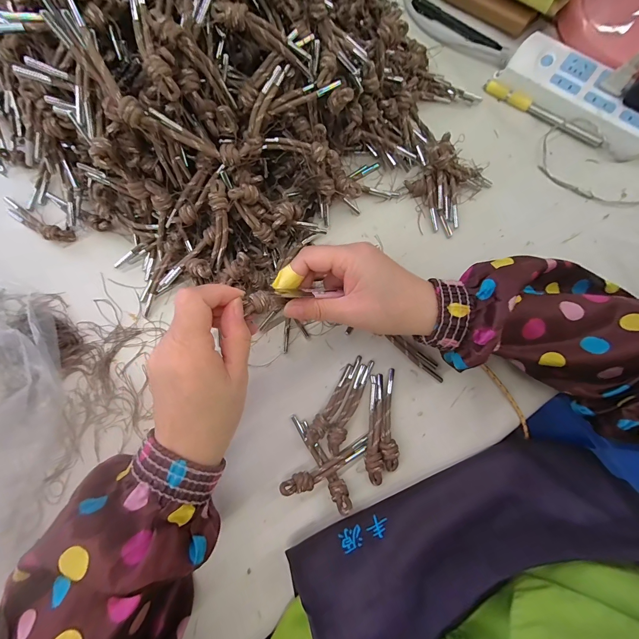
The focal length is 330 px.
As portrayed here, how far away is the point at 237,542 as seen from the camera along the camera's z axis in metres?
0.27

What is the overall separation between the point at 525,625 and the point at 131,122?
0.39 meters

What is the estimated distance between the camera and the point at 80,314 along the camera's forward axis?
0.32m

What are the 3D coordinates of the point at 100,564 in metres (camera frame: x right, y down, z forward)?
(-0.115, 0.128, 0.171)

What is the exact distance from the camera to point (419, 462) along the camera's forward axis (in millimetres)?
288

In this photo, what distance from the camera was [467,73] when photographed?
0.41 m

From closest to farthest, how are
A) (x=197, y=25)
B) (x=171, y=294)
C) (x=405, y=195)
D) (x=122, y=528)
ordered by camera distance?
(x=122, y=528) < (x=197, y=25) < (x=171, y=294) < (x=405, y=195)

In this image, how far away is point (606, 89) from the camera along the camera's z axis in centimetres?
36.3

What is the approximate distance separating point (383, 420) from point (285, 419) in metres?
0.09

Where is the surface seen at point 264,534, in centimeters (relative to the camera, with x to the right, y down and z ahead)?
(-4.6, 18.1, 27.6)

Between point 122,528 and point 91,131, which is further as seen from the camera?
point 91,131

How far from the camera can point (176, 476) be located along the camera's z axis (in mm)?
203

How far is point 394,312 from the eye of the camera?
241mm

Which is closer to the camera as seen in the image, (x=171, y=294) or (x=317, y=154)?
(x=317, y=154)

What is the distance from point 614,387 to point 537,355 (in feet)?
0.22

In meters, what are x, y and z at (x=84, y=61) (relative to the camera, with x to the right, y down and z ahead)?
(-0.159, -0.175, 0.221)

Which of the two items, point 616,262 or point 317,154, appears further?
point 616,262

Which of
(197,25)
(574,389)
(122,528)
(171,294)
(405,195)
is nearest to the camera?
(122,528)

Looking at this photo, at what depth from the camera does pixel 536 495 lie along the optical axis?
0.24 meters

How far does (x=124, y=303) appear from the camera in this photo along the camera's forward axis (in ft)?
1.08

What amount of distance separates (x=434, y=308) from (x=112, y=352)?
29.7cm

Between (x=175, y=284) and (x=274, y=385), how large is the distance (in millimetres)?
142

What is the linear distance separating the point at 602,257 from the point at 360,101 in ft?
0.97
